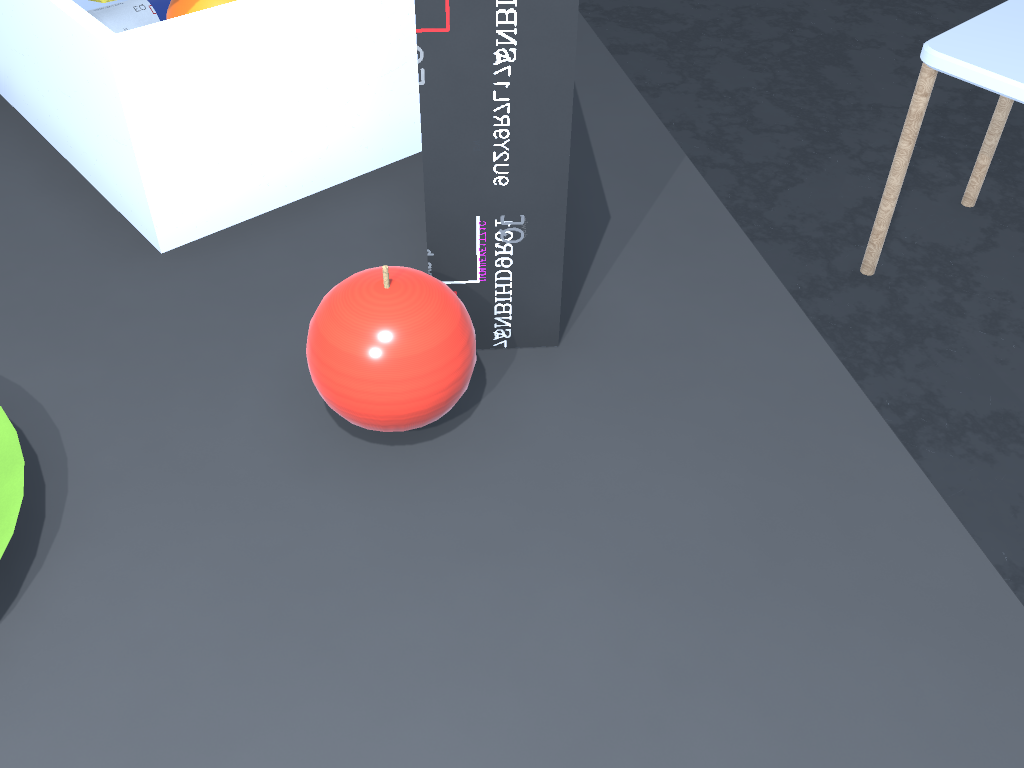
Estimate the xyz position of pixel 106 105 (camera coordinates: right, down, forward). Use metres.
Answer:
(-0.209, -0.143, 0.520)

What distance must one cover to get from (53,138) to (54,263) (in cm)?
12.8

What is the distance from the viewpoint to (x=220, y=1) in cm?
62.8

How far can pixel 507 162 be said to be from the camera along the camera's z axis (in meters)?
0.43

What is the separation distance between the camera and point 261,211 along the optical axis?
59.0 centimetres

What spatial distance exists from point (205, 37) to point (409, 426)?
234 millimetres

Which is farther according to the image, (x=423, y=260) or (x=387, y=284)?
(x=423, y=260)

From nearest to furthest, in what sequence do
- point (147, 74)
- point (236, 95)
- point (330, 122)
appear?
point (147, 74) < point (236, 95) < point (330, 122)

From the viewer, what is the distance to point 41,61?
22.80 inches

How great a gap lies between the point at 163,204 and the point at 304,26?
0.12 metres

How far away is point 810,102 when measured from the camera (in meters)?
2.52

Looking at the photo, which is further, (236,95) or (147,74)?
(236,95)

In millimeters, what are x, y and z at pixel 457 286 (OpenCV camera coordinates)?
(-26, -46, 476)

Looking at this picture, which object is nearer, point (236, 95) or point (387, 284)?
point (387, 284)

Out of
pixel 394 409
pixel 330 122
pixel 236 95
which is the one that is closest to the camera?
pixel 394 409

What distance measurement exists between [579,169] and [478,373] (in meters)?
0.20

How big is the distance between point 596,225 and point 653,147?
0.10 m

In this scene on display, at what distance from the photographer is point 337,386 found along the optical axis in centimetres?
42.3

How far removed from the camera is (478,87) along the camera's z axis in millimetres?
409

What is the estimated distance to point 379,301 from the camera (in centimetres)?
42.0

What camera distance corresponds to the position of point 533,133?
425 mm

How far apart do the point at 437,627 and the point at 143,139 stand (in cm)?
30.1

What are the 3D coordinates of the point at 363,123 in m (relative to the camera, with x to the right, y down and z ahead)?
(-0.089, -0.156, 0.604)
